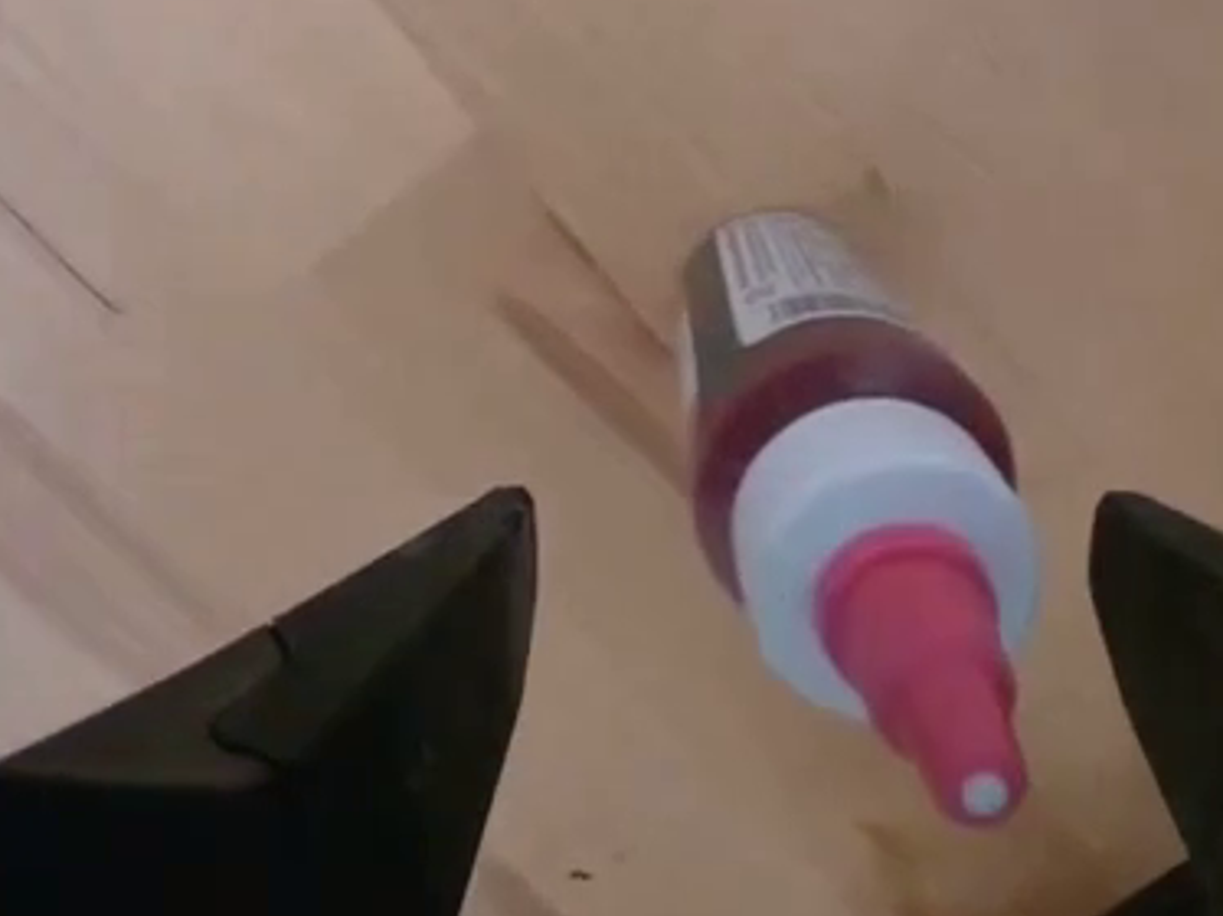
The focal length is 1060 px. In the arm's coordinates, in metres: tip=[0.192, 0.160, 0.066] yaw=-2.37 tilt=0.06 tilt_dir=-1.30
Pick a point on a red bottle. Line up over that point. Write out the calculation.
Red bottle: at (835, 502)
Going straight down, the gripper lands at: (844, 535)
Gap right in the image ≈ -0.004 m
Gap up in the image ≈ 0.015 m
Image right, in the arm's axes = (cos(yaw), sin(yaw)) = (cos(-2.37), sin(-2.37)) = (-0.717, -0.697)
Image up, in the arm's axes = (-sin(yaw), cos(yaw)) = (0.697, -0.717)
Move = gap right × image right + gap up × image up = -0.004 × (-0.717, -0.697) + 0.015 × (0.697, -0.717) = (0.013, -0.008) m
Target = tip + move = (0.192, 0.160) + (0.013, -0.008) = (0.205, 0.152) m
Length of the move = √(0.013² + (-0.008)²) = 0.015 m
Lined up to begin with (within 0.02 m)? 0.015 < 0.02, so yes
